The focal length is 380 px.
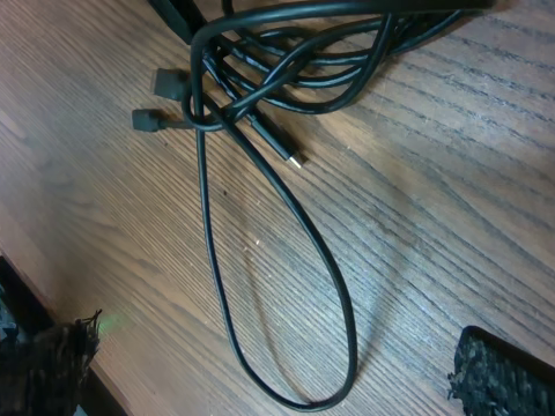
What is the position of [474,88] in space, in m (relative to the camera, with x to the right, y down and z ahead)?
(0.066, -0.040, 0.125)

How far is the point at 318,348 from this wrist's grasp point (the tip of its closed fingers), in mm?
114

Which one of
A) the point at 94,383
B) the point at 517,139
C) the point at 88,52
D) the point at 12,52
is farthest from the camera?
the point at 94,383

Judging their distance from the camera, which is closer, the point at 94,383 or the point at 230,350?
the point at 230,350

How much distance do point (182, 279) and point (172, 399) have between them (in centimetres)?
12.5

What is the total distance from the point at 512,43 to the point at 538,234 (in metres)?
0.063

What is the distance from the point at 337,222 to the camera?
17.1 cm

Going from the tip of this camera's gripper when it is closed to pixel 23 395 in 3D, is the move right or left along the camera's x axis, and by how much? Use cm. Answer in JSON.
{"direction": "left", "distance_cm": 4.8}

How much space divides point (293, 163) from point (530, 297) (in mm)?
107

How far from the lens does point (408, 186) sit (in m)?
0.147

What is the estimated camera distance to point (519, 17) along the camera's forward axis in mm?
113

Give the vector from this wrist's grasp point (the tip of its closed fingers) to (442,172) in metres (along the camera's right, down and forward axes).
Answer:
(0.062, -0.048, 0.044)

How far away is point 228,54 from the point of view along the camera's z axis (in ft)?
0.565

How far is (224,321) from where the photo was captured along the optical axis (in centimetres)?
23.1

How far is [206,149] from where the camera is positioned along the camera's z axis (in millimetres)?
205

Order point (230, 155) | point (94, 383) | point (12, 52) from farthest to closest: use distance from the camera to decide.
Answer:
point (94, 383), point (12, 52), point (230, 155)

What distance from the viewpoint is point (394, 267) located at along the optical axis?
0.527ft

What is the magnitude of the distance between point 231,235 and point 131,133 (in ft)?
0.316

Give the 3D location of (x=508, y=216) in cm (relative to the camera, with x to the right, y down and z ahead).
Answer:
(8.0, 0.3, 13.0)

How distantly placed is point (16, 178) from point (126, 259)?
17.4 centimetres

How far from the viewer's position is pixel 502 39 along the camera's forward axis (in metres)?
0.117

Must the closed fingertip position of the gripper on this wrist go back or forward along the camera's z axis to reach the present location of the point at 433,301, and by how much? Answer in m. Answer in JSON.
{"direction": "forward", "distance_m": 0.060}

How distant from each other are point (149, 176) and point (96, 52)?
0.086m

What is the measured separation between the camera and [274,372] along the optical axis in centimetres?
22.4

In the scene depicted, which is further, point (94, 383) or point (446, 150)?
point (94, 383)

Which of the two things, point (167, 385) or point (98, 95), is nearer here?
point (98, 95)

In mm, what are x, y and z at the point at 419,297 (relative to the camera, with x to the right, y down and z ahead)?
(60, 38, 158)
